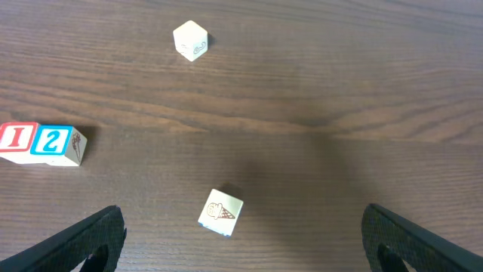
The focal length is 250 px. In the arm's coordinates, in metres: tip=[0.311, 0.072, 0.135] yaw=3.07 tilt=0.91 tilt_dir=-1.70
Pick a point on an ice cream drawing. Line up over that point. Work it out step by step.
Ice cream drawing: at (216, 211)
Where the gripper would land: (226, 246)
Gap right in the picture ≈ -0.010 m
Gap up in the picture ≈ 0.025 m
Picture right, in the arm's axes = (cos(yaw), sin(yaw)) = (cos(3.07), sin(3.07)) = (-0.997, 0.072)
Picture up, in the arm's axes = (-sin(yaw), cos(yaw)) = (-0.072, -0.997)
Move = gap right × picture right + gap up × picture up = -0.010 × (-0.997, 0.072) + 0.025 × (-0.072, -0.997) = (0.008, -0.026) m
New position = tip + move = (0.311, 0.072) + (0.008, -0.026) = (0.319, 0.046) m
Distance to move = √(0.008² + (-0.026)²) = 0.027 m
Lined up already (within 0.02 m)? 0.027 ≥ 0.02, so no
